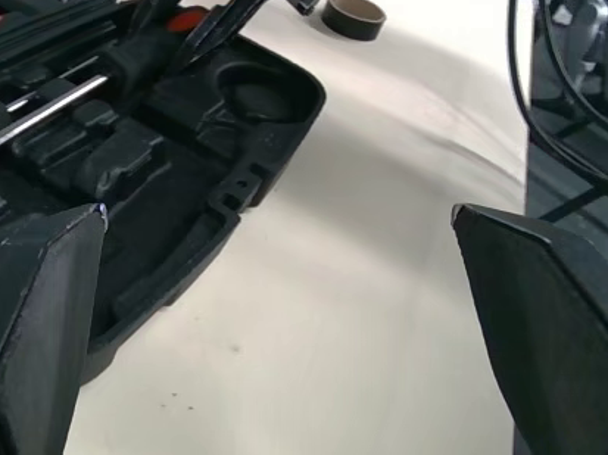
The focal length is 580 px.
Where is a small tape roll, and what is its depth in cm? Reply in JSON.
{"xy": [349, 15], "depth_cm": 45.3}
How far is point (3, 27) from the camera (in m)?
0.284
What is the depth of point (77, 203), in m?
0.234
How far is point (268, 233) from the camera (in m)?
0.271
